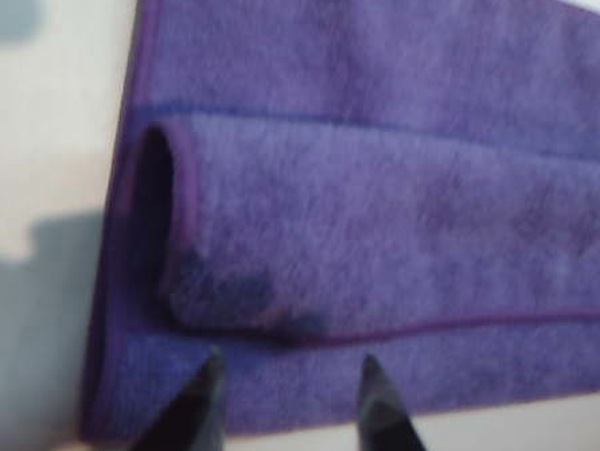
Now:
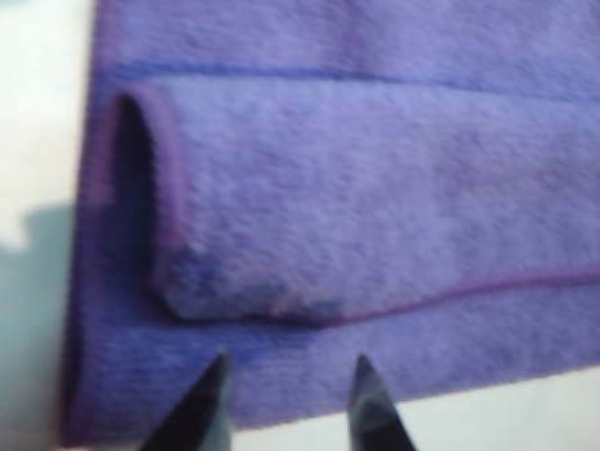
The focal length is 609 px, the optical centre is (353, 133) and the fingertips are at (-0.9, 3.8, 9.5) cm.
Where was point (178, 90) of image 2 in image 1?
[196, 121]
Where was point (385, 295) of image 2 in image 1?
[367, 318]
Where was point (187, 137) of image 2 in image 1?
[201, 158]
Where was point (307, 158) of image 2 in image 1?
[303, 185]
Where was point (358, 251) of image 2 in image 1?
[344, 272]
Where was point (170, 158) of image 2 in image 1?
[185, 172]
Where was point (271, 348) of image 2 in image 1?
[271, 360]
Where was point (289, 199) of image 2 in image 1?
[286, 219]
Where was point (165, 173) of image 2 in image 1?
[180, 185]
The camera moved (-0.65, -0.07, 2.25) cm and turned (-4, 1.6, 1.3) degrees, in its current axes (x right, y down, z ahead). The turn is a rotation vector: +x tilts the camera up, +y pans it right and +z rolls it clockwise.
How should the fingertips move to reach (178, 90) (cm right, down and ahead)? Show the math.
In image 1: (196, 121)
Lens distortion: small
Corrected for the turn = (196, 121) rotated by (4, -1.6, -1.3) degrees = (176, 82)
Disparity in y = 82 − 90 = -8 px, too small to triangulate
Depth by eye ≈ 12.6 cm
Right of the camera = (x − centre x) × depth / focal length = (178 − 353) × 12.6 / 609 = -3.6 cm
Down from the camera = (y − centre y) × depth / focal length = (90 − 133) × 12.6 / 609 = -0.9 cm
From the fingertips = (right, down, depth) − fingertips = (-3.6, -0.9, 12.6) − (-0.9, 3.8, 9.5) = (-2.7, -4.7, 3.1) cm
Between the fingers? no
